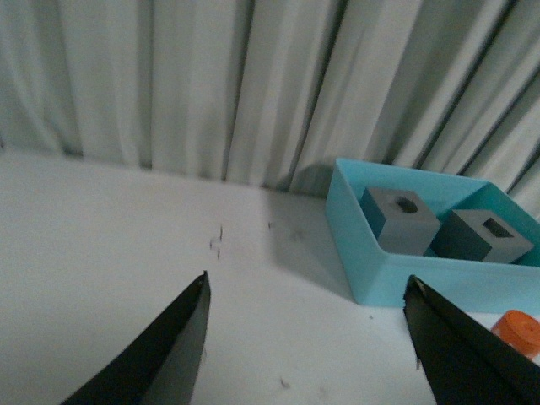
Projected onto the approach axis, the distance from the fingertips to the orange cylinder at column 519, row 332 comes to seventeen centimetres.
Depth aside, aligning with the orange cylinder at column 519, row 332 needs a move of twenty-six centimetres to the right and twenty-three centimetres down.
